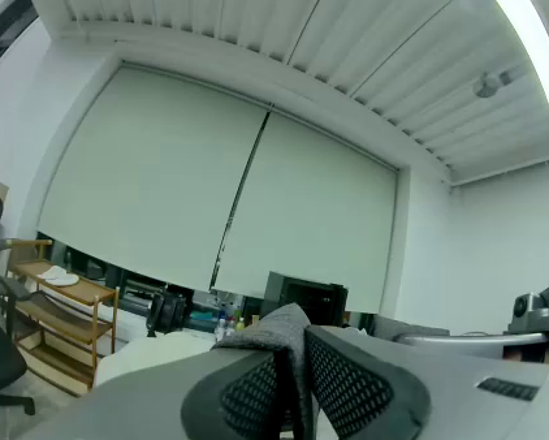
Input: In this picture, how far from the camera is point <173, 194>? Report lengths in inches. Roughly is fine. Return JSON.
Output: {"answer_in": 60}
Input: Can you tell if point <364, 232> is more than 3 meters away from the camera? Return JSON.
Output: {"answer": false}
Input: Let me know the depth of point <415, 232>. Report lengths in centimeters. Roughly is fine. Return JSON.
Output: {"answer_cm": 186}
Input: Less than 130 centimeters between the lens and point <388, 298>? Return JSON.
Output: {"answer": false}
